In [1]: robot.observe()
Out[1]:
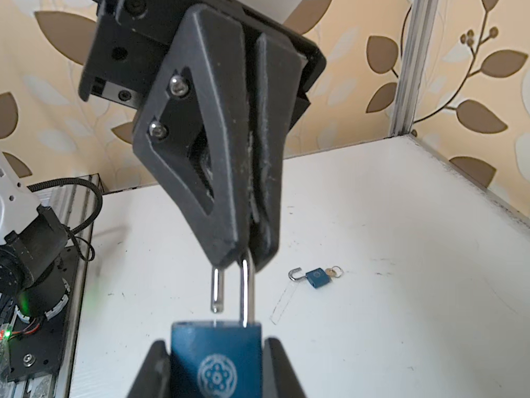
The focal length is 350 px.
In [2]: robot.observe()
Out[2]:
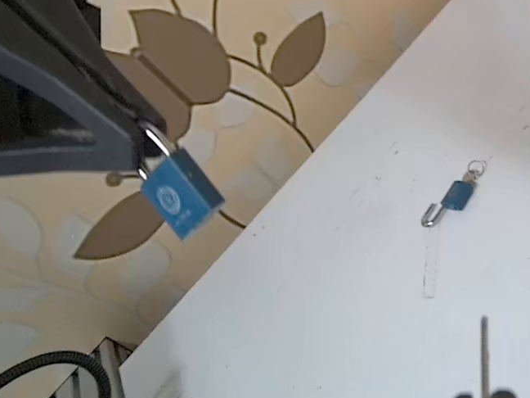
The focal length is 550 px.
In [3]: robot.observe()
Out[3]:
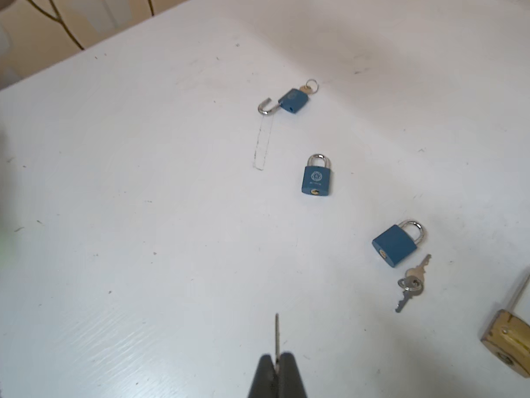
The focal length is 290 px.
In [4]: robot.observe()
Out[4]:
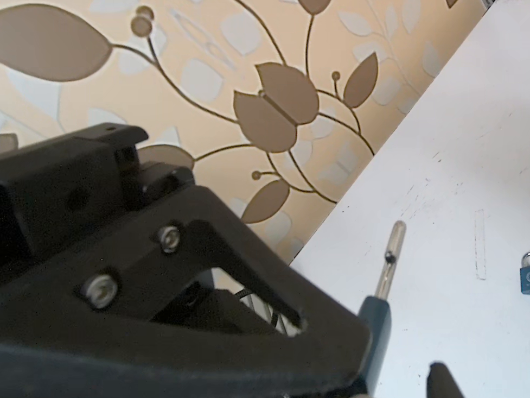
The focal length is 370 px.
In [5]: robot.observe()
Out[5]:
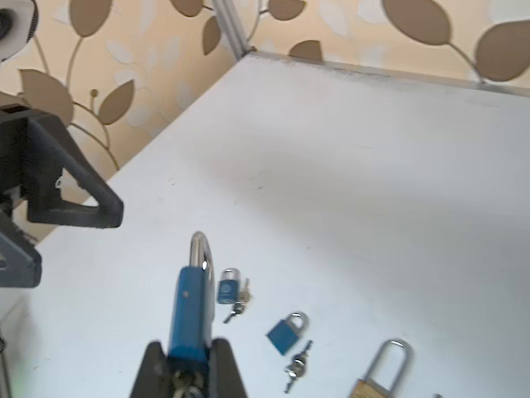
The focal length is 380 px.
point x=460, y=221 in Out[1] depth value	64.2 cm
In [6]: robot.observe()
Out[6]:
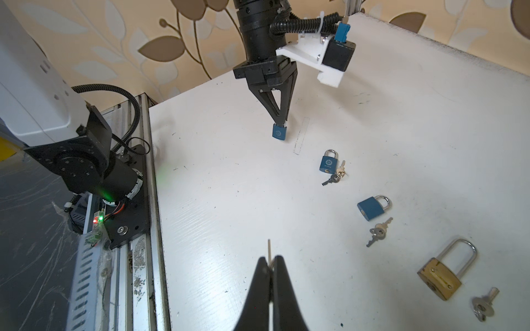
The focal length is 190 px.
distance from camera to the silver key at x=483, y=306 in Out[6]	19.1 cm
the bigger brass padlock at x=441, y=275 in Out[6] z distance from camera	20.4 cm
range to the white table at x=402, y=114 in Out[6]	34.8 cm
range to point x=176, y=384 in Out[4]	9.0 cm
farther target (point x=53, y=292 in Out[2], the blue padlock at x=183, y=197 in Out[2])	point x=53, y=292 in Out[2]
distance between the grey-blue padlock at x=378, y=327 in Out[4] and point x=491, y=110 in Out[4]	51.2 cm
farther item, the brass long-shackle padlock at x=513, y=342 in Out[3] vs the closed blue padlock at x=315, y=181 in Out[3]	the closed blue padlock
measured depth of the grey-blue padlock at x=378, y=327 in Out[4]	9.9 cm
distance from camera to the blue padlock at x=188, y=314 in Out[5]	9.8 cm
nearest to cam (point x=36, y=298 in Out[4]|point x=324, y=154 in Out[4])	point x=36, y=298 in Out[4]
